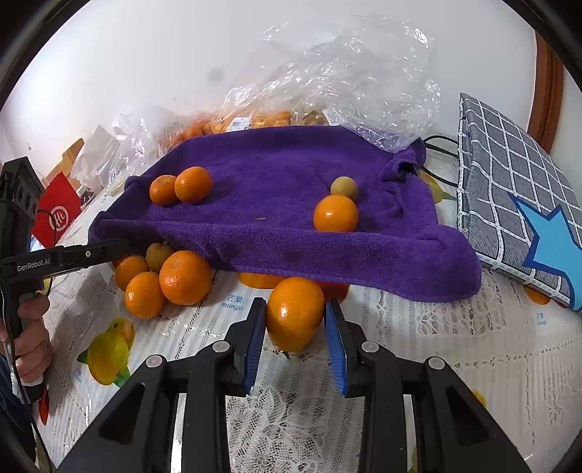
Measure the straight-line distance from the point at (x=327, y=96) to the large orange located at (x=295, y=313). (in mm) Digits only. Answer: 313
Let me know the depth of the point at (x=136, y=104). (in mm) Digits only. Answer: 438
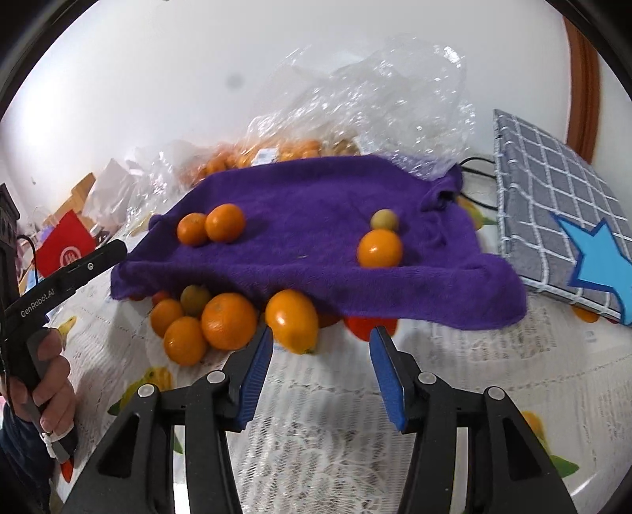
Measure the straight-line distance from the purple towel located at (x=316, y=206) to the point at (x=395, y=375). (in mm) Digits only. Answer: 217
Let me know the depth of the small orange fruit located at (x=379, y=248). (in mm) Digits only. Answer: 162
